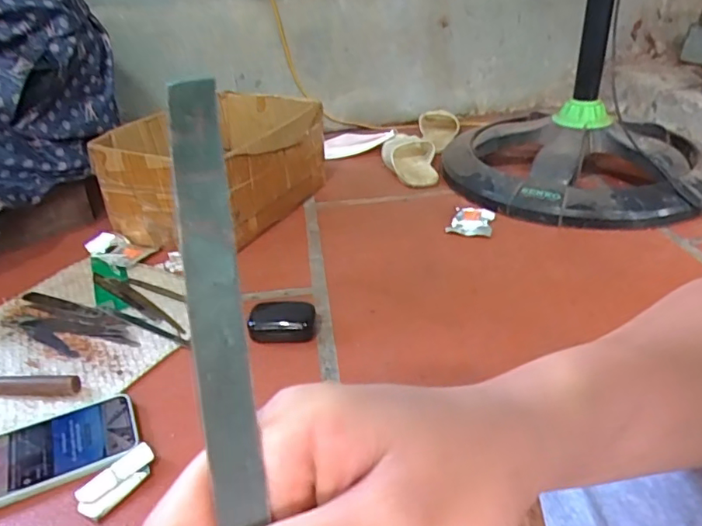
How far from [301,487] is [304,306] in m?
0.497

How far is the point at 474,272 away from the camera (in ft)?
2.365

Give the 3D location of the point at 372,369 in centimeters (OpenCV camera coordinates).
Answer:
(2.3, 11.3, 56.4)

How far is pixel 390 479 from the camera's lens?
12.9 cm

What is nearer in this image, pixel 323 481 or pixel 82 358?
pixel 323 481

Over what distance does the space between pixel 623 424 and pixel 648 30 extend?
1.484 meters

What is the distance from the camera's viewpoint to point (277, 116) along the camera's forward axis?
100.2 centimetres

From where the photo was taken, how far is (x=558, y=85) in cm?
135.2

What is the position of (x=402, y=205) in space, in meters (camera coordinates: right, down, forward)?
(0.091, -0.102, 0.940)

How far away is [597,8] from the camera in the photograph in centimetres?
88.3

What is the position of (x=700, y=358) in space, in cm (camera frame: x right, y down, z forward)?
(14.4, 3.9, 22.0)

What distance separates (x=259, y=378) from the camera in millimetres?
590

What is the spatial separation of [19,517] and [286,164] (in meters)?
0.586

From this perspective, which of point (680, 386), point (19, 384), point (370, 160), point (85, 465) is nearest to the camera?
point (680, 386)

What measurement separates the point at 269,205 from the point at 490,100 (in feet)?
2.467

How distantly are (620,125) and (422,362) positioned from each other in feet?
2.105

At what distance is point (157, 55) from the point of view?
45.13 inches

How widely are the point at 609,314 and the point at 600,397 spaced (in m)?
0.496

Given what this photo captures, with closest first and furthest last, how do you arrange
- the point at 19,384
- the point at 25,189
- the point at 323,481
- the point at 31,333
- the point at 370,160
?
the point at 323,481 < the point at 19,384 < the point at 31,333 < the point at 25,189 < the point at 370,160

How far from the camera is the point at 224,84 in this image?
4.020ft

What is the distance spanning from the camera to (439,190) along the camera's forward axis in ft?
3.176

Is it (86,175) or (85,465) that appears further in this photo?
(86,175)

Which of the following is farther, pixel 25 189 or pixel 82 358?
pixel 25 189
